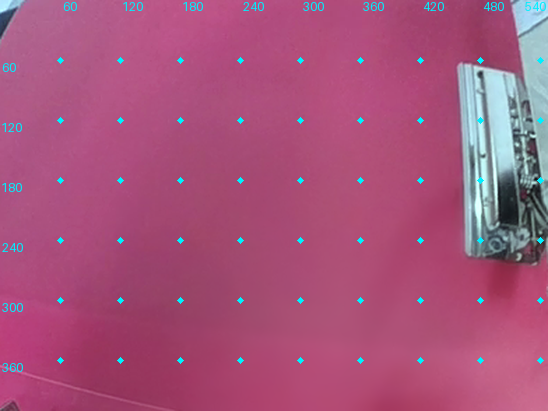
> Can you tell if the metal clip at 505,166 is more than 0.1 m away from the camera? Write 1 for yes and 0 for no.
1
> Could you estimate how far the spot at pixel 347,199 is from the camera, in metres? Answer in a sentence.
The spot at pixel 347,199 sits 0.192 m from the camera.
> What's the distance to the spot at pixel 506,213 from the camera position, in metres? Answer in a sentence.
The distance between the lens and the spot at pixel 506,213 is 0.169 m.
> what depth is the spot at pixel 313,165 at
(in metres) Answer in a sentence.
The range from the camera to the spot at pixel 313,165 is 0.202 m.
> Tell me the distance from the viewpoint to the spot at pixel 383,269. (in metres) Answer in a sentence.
The spot at pixel 383,269 has a depth from the camera of 0.176 m.
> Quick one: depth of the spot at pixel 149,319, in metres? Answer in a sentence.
The spot at pixel 149,319 appears at a camera distance of 0.190 m.
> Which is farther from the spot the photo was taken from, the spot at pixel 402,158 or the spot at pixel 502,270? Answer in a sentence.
In terms of distance to the camera, between the spot at pixel 402,158 and the spot at pixel 502,270 the larger belongs to the spot at pixel 402,158.
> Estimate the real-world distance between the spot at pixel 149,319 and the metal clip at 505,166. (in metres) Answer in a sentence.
The straight-line distance between the spot at pixel 149,319 and the metal clip at 505,166 is 0.154 m.
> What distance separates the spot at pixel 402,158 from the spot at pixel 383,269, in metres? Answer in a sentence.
From the spot at pixel 402,158 to the spot at pixel 383,269 it is 0.048 m.
